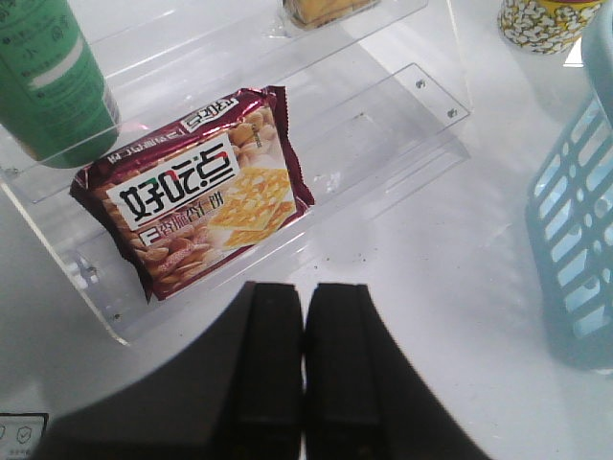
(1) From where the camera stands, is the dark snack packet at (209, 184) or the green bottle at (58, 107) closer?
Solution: the green bottle
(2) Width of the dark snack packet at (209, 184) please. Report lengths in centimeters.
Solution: 13.3 cm
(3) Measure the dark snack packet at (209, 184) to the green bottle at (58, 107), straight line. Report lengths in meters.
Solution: 0.095 m
